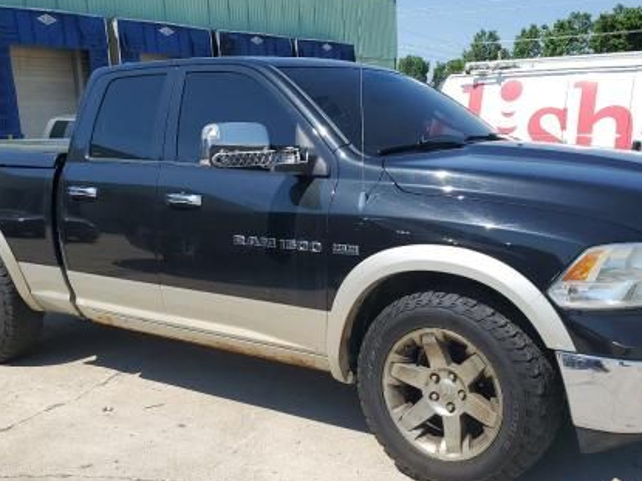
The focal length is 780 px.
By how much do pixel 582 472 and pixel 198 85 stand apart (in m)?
2.80

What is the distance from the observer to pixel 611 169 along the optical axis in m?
3.39

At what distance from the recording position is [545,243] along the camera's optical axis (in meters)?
3.00

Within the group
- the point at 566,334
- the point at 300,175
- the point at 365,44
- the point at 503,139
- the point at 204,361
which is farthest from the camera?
the point at 365,44

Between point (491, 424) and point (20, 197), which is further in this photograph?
point (20, 197)

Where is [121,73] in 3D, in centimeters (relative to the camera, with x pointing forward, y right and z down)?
(477, -120, -101)

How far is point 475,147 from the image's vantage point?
394 centimetres

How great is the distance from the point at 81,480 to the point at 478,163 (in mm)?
2352

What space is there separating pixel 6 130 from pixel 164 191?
17552 mm

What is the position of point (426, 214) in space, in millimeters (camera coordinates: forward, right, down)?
(3304, 449, -111)

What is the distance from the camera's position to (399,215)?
3.37m

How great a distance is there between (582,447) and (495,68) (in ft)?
24.4

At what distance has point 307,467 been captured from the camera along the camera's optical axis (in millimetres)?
3684

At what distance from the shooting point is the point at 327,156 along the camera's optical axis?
368cm

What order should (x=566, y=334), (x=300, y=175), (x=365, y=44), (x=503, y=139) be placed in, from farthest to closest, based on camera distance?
1. (x=365, y=44)
2. (x=503, y=139)
3. (x=300, y=175)
4. (x=566, y=334)

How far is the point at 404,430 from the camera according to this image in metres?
3.43

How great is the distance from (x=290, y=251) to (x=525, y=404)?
1.32 metres

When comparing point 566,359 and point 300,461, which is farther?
point 300,461

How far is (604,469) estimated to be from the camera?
11.6ft

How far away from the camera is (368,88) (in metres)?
4.25

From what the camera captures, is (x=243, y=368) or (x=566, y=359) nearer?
(x=566, y=359)

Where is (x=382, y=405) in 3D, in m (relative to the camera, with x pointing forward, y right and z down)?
(3.47, 0.28, 0.75)

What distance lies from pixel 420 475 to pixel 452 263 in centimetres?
98
